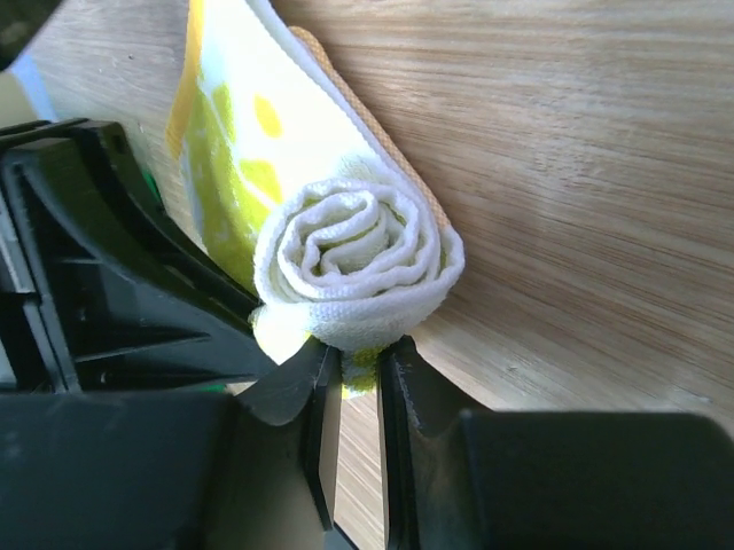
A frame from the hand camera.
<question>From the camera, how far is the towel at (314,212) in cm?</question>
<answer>11.3 cm.</answer>
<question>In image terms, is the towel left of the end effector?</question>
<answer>Yep.</answer>
